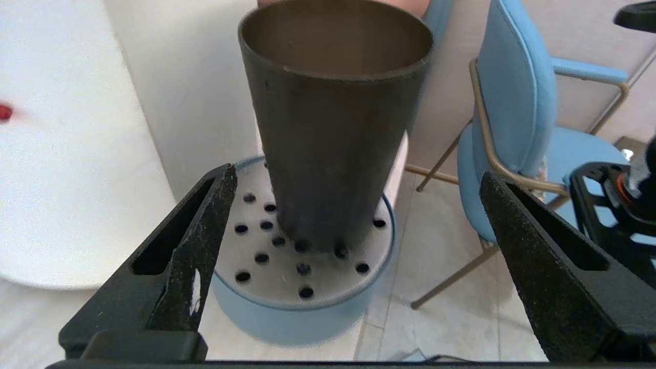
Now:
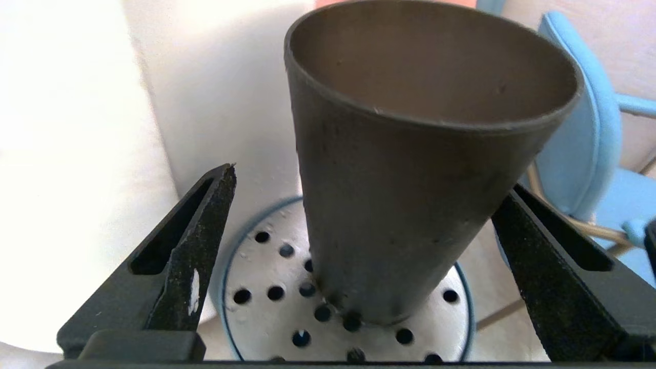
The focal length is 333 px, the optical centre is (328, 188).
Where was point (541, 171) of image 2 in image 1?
[495, 136]
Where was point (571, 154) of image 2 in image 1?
[518, 117]
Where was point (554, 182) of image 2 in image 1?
[506, 144]
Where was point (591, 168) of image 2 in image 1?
[533, 128]
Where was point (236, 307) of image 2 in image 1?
hidden
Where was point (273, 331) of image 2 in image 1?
[240, 254]
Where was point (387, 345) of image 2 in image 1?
[328, 259]
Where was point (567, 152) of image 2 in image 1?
[514, 115]
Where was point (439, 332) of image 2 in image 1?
[368, 249]
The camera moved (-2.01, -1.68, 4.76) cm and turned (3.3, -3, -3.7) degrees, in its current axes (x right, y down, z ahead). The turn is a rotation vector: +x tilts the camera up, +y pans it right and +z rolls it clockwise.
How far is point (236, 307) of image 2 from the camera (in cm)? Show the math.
In image 1: hidden, so can't triangulate
Depth ~ 15.7 cm
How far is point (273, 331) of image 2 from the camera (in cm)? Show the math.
In image 1: (240, 254)
Lens distortion: small
With the camera's turn undone = (240, 254) rotated by (-3.3, 3, 3.7) degrees = (253, 268)
Shift in y = 268 - 331 = -63 px
Pixels from centre = 268 - 188 = 80 px
Depth = (focal length * move down - pixels from centre * move ahead) / shift = (333 * (-1.68) - 80 * 4.76) / (-63) = (-559.44 - 380.8) / (-63) = -940.24 / (-63) = 14.9 cm
